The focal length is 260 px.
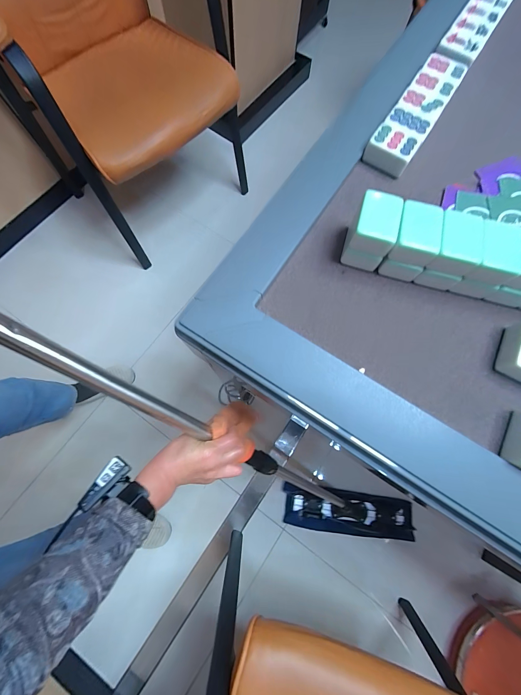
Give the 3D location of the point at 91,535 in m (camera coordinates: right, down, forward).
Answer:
(-0.192, 0.215, 0.298)

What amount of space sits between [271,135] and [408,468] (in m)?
1.679

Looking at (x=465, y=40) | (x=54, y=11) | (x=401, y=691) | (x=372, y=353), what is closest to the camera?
(x=372, y=353)

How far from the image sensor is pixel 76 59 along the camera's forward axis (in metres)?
0.857

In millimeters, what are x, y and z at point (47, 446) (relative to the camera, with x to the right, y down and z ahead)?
(-820, 382, 1008)

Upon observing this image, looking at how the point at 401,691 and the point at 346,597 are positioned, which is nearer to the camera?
the point at 401,691

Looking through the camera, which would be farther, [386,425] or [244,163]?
[244,163]

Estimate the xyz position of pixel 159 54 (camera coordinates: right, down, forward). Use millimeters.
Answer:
(-331, -962, 860)

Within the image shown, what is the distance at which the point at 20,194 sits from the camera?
1.075 meters

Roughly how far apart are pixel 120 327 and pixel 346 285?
125.4cm

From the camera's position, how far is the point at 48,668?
234 mm

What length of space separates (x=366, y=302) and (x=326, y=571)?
1056 millimetres

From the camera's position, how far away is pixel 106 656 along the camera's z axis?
82.4 centimetres

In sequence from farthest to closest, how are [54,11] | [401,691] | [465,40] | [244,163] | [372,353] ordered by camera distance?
[244,163] > [54,11] > [401,691] > [465,40] > [372,353]

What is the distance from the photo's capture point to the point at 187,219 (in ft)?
4.191

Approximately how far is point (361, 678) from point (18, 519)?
1128 millimetres

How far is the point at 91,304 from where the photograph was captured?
1.222 m

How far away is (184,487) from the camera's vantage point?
96.6cm

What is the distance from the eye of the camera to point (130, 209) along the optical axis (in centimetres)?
122.1

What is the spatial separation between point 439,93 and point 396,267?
25.8cm

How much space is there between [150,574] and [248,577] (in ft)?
1.117

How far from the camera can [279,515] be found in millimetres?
935

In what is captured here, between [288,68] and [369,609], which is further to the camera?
[288,68]
